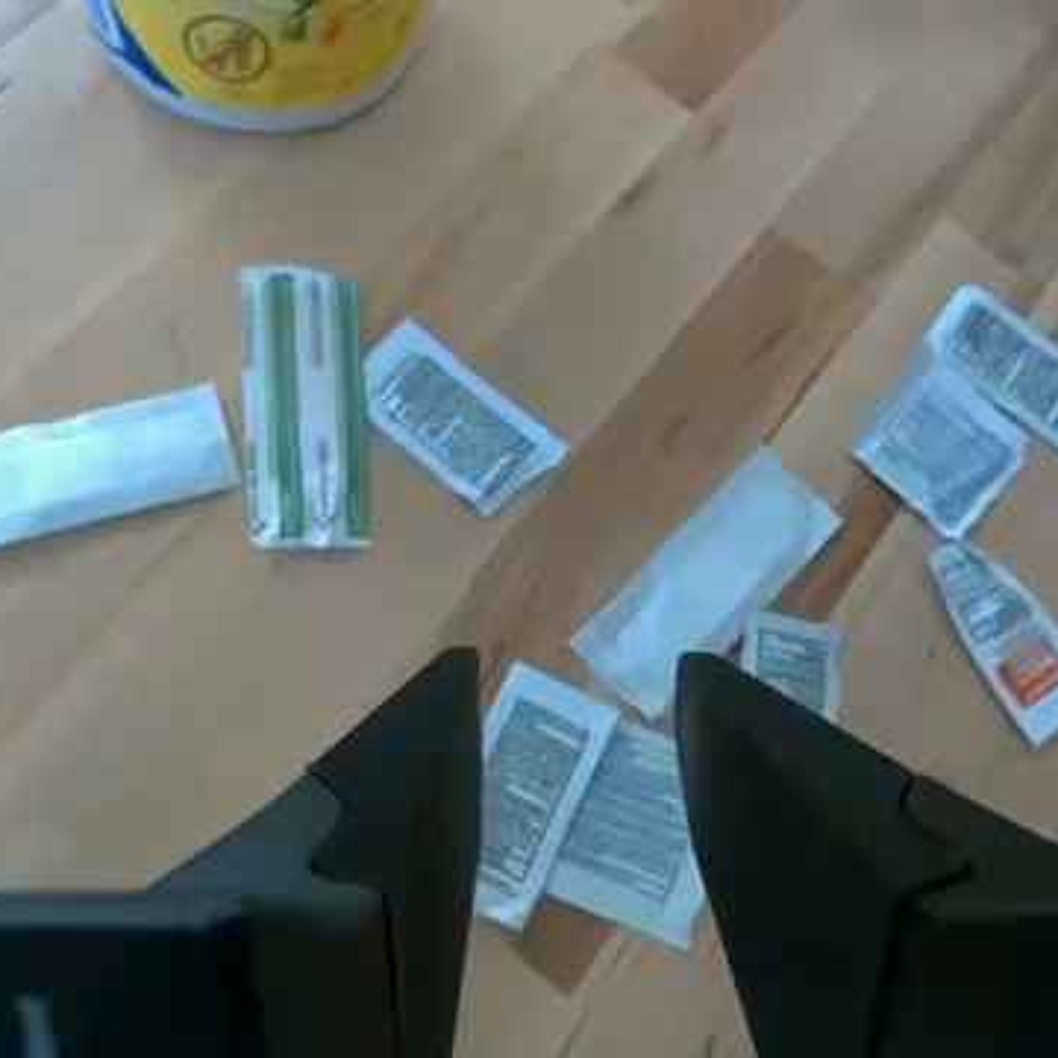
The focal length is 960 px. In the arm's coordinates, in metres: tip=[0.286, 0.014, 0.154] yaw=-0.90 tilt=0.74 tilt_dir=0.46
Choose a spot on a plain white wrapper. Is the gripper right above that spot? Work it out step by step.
Plain white wrapper: pixel (765, 524)
Spot straight below the gripper: (435, 821)
Gap right in the image ≈ 0.097 m
Gap up in the image ≈ 0.087 m
Image right, in the arm's axes = (cos(yaw), sin(yaw)) = (cos(-0.90), sin(-0.90)) = (0.622, -0.783)
Image up, in the arm's axes = (-sin(yaw), cos(yaw)) = (0.783, 0.622)
Move = gap right × image right + gap up × image up = 0.097 × (0.622, -0.783) + 0.087 × (0.783, 0.622) = (0.128, -0.022) m
Target = tip + move = (0.286, 0.014) + (0.128, -0.022) = (0.414, -0.008) m
Distance to move = √(0.128² + (-0.022)²) = 0.130 m
Lined up (within 0.02 m)? 0.130 ≥ 0.02, so no
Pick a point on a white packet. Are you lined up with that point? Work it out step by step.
White packet: pixel (39, 480)
Spot straight below the gripper: (435, 821)
Gap right in the image ≈ -0.112 m
Gap up in the image ≈ 0.087 m
Image right, in the arm's axes = (cos(yaw), sin(yaw)) = (cos(-0.90), sin(-0.90)) = (0.622, -0.783)
Image up, in the arm's axes = (-sin(yaw), cos(yaw)) = (0.783, 0.622)
Move = gap right × image right + gap up × image up = -0.112 × (0.622, -0.783) + 0.087 × (0.783, 0.622) = (-0.002, 0.142) m
Target = tip + move = (0.286, 0.014) + (-0.002, 0.142) = (0.284, 0.156) m
Distance to move = √((-0.002)² + 0.142²) = 0.142 m
Lined up (within 0.02 m)? 0.142 ≥ 0.02, so no
